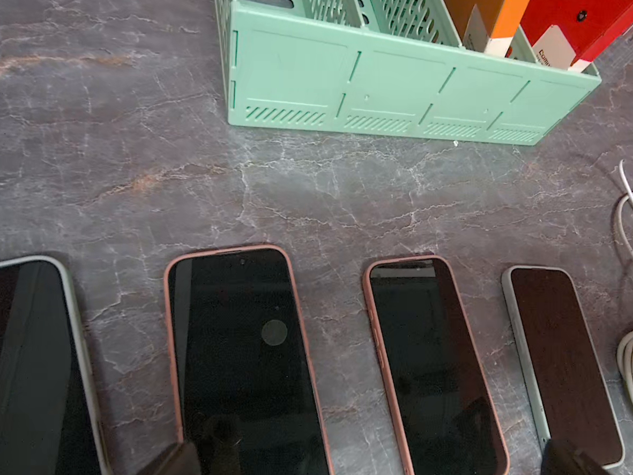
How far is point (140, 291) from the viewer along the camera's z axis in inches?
8.96

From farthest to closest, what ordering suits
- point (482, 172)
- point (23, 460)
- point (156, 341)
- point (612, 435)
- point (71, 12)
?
point (482, 172) > point (71, 12) > point (612, 435) > point (156, 341) > point (23, 460)

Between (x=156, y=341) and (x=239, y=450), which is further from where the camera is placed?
(x=156, y=341)

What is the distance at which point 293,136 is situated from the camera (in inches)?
11.92

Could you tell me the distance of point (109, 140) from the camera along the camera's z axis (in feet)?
0.868

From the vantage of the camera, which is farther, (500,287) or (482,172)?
(482,172)

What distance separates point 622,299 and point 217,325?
0.374 metres

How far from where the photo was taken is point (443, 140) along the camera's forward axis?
0.347 meters

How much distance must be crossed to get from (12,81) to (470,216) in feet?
1.128

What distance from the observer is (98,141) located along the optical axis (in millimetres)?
262

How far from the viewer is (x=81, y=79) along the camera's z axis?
0.916 ft

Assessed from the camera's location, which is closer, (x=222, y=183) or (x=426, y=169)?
(x=222, y=183)

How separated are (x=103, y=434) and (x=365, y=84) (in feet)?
0.847

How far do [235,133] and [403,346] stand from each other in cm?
19.4

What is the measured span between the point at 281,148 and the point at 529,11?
0.265m

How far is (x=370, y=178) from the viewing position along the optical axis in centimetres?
30.4

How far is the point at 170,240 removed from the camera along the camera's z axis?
24.4 centimetres

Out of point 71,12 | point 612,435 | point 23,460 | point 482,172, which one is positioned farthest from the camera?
point 482,172

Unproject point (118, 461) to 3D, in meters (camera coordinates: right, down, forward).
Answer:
(-0.095, 0.104, 0.191)

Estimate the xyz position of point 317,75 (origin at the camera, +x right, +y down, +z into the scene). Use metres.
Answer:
(0.003, -0.106, 0.262)

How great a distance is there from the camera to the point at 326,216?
278mm

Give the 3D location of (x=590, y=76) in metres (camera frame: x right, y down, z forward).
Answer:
(0.252, -0.139, 0.302)
